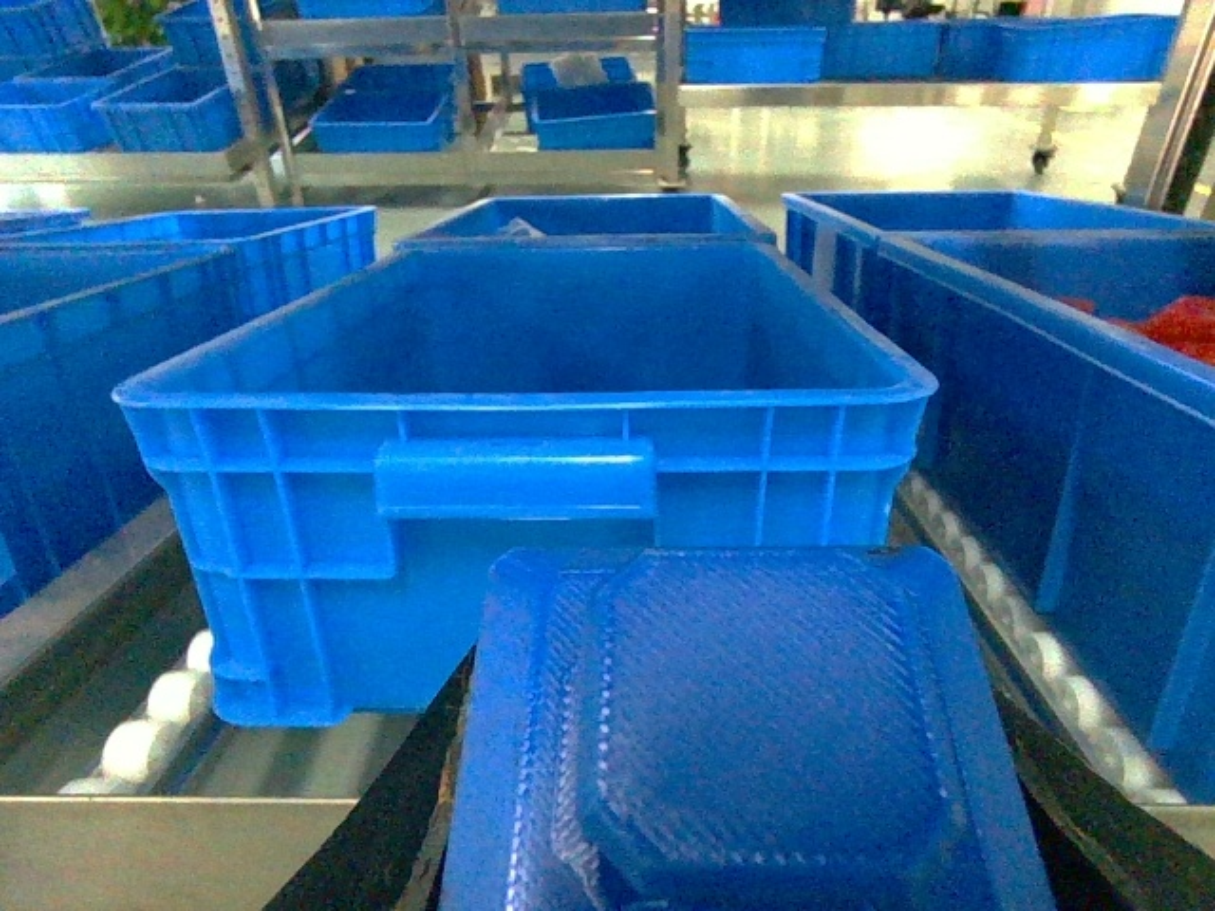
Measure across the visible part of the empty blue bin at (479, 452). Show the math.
True span ≈ 32.7 cm
Endpoints: (189, 556), (854, 319)
Span in the image = √((854 − 189)² + (556 − 319)²) = 706 px
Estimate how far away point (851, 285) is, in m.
0.78
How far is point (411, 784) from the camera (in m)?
0.07
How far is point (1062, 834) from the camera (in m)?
0.06
